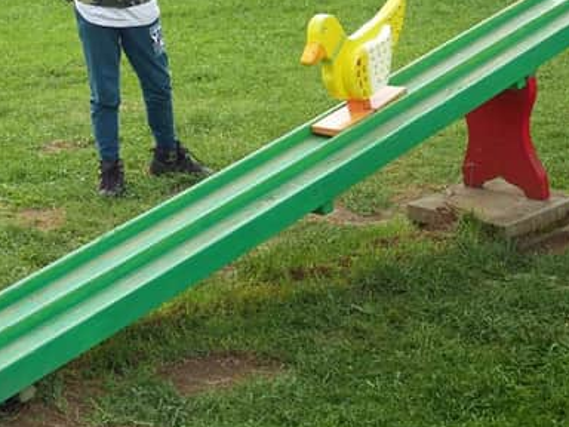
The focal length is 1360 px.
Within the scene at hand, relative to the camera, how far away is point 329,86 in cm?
509

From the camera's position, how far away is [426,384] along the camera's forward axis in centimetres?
428

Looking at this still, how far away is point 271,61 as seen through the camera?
9527 millimetres

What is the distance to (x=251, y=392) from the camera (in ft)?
14.0

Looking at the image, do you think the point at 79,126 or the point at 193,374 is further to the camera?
the point at 79,126

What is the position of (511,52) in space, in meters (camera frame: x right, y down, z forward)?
(0.94, -0.66, 5.58)

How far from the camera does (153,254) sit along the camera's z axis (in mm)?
4434

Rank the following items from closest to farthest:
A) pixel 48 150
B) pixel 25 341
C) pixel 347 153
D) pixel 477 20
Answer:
pixel 25 341
pixel 347 153
pixel 48 150
pixel 477 20

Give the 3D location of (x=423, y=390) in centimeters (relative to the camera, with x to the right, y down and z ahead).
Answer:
(43, 55, 425)

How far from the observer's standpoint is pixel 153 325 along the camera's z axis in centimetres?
485

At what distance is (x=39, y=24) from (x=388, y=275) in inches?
284

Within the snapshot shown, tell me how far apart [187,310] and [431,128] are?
3.72 ft

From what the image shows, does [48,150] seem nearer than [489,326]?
No

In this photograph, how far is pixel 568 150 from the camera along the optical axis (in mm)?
7016

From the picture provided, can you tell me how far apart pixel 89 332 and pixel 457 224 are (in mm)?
2127

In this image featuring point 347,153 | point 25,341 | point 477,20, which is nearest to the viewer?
point 25,341

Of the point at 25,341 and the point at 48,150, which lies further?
the point at 48,150

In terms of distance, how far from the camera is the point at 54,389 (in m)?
4.32

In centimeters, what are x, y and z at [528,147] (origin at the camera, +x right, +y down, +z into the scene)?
(105, -28, 580)

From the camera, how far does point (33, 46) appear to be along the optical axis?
1057cm

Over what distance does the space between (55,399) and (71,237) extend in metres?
1.65

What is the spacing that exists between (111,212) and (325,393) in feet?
7.20

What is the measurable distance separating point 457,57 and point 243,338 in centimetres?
195
